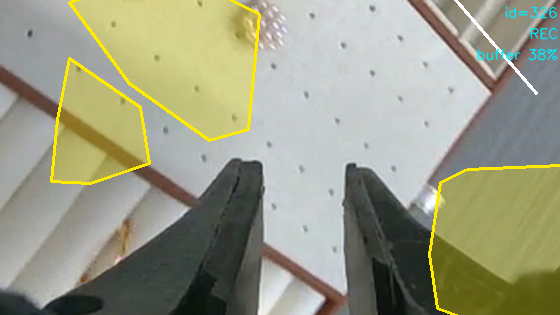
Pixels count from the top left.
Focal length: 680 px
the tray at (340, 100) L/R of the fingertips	right
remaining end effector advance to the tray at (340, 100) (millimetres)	52
